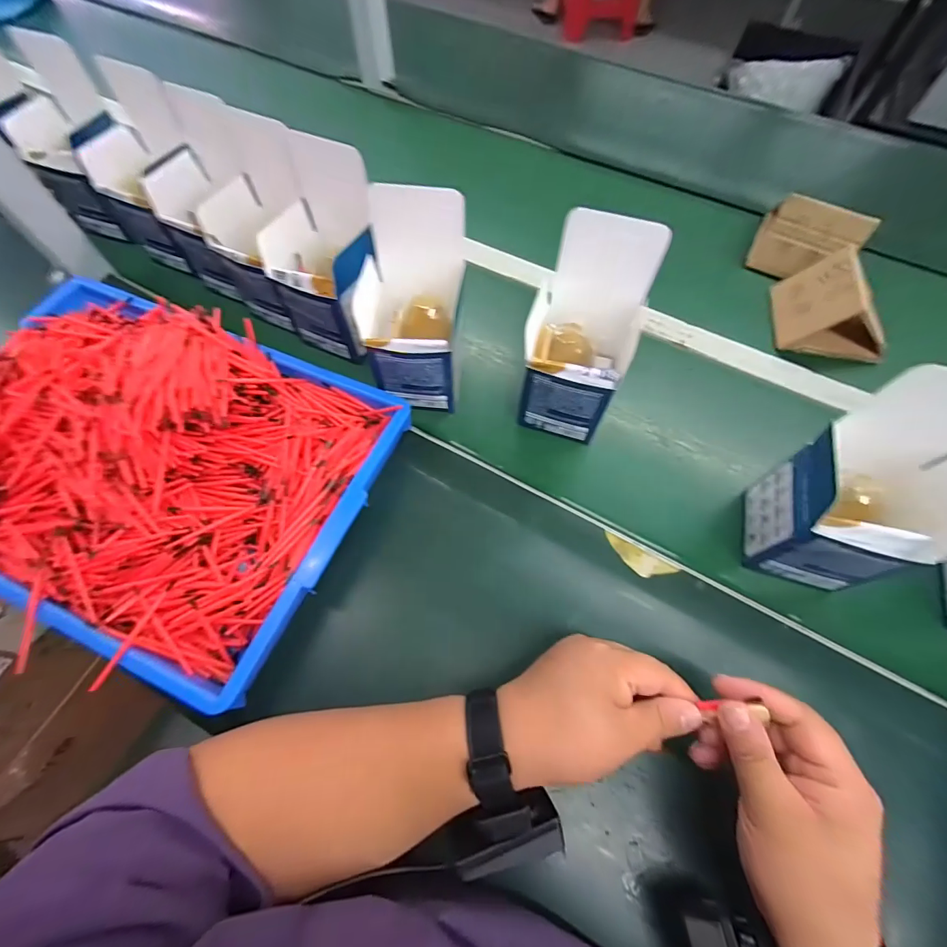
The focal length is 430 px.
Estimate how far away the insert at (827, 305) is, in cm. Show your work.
Edges: (848, 246), (849, 361)
Actual span ≈ 13.2 cm
Span in pixels = √((849 − 848)² + (361 − 246)²) = 115 px
Distance from the camera = focal length × actual span ÷ span in pixels = 430 × 13.2 ÷ 115 = 49.4 cm
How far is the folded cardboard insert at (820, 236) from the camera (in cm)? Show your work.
Edges: (762, 219), (860, 250)
Actual span ≈ 12.8 cm
Span in pixels = √((860 − 762)² + (250 − 219)²) = 103 px
Distance from the camera = focal length × actual span ÷ span in pixels = 430 × 12.8 ÷ 103 = 53.4 cm
